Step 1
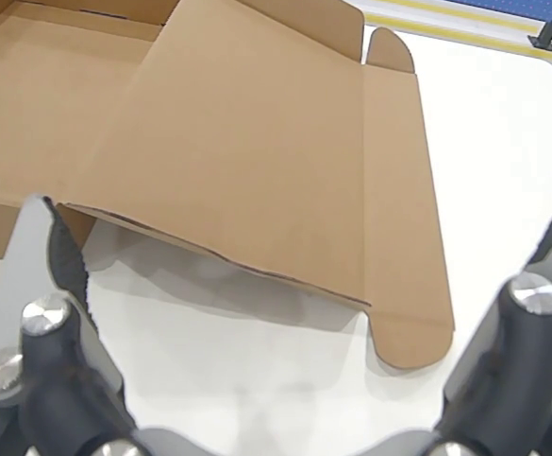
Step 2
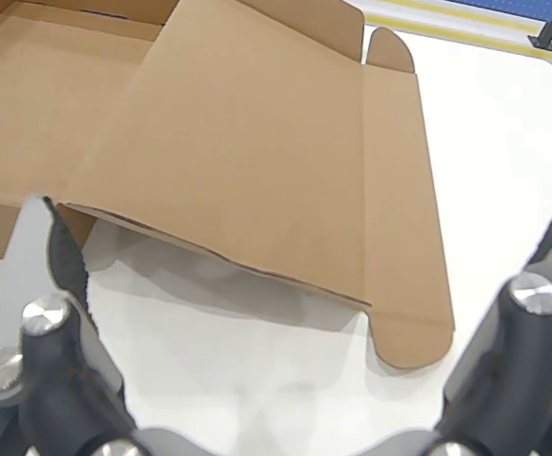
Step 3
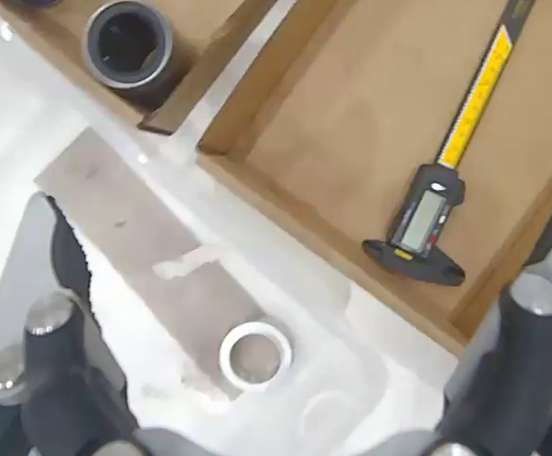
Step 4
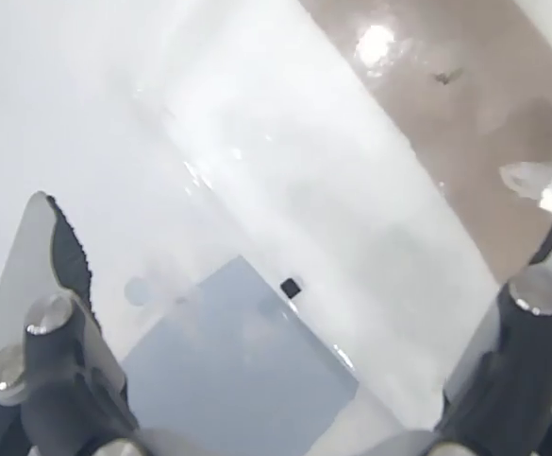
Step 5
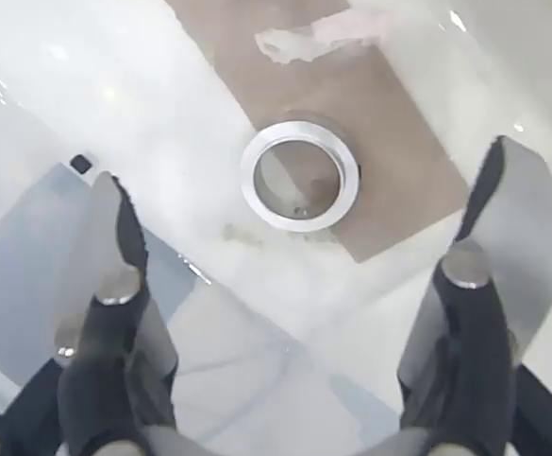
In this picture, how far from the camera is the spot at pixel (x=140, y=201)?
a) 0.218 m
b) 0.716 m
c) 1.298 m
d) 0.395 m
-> a) 0.218 m
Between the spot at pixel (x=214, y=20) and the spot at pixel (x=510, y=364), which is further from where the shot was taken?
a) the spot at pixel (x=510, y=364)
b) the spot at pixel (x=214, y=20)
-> b) the spot at pixel (x=214, y=20)
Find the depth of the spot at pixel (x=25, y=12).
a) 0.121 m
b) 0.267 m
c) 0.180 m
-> c) 0.180 m
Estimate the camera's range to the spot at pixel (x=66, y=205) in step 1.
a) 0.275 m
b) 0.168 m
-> a) 0.275 m
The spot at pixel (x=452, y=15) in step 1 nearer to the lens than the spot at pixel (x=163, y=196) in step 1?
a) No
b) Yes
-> a) No
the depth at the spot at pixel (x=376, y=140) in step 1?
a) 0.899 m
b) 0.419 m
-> b) 0.419 m
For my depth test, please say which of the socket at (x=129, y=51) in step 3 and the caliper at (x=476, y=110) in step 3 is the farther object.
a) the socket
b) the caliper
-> b) the caliper
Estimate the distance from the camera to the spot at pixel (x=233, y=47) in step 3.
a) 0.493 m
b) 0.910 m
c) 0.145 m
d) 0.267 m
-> d) 0.267 m
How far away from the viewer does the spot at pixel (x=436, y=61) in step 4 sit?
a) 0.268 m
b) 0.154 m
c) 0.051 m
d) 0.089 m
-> b) 0.154 m
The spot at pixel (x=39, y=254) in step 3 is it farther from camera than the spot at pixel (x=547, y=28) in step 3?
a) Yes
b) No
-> b) No
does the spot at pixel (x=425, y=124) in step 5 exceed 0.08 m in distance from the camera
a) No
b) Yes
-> b) Yes
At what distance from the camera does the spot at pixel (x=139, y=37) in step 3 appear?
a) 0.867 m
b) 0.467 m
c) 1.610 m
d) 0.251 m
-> d) 0.251 m
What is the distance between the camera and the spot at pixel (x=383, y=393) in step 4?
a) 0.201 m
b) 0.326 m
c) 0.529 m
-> a) 0.201 m
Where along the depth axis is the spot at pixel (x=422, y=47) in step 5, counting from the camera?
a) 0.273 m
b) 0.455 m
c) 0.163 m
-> c) 0.163 m
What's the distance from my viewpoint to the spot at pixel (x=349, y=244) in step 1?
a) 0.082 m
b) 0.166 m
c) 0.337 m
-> c) 0.337 m
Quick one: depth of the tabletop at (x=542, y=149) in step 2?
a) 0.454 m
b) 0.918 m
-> a) 0.454 m
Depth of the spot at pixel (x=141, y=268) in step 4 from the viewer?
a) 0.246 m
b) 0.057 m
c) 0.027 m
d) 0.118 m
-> a) 0.246 m
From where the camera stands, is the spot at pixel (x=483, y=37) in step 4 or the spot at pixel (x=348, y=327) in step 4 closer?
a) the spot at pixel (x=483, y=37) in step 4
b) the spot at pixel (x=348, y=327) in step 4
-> a) the spot at pixel (x=483, y=37) in step 4
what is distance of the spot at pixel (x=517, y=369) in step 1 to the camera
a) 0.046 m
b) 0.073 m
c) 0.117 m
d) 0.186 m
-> b) 0.073 m
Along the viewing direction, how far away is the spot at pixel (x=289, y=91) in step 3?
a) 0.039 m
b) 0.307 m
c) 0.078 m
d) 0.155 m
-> b) 0.307 m
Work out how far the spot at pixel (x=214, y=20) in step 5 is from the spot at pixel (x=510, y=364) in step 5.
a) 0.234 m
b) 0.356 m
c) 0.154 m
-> c) 0.154 m
